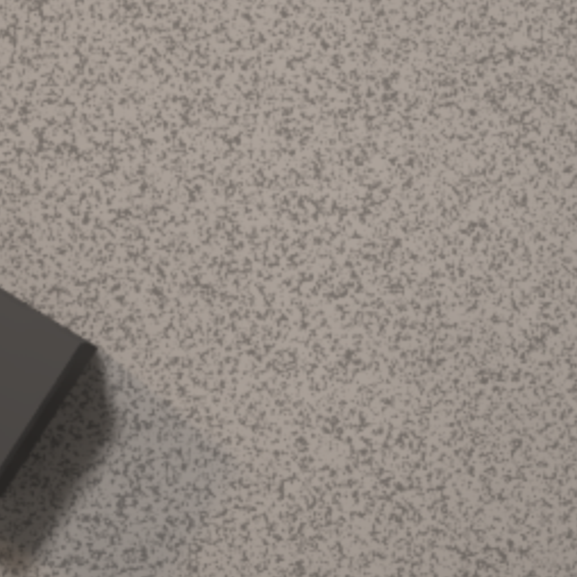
Pixel 55,169 sits 349 mm from the camera.
From the lens, pixel 98,176 is about 350 mm away.
Looking through the camera, pixel 98,198 is about 349 mm away.
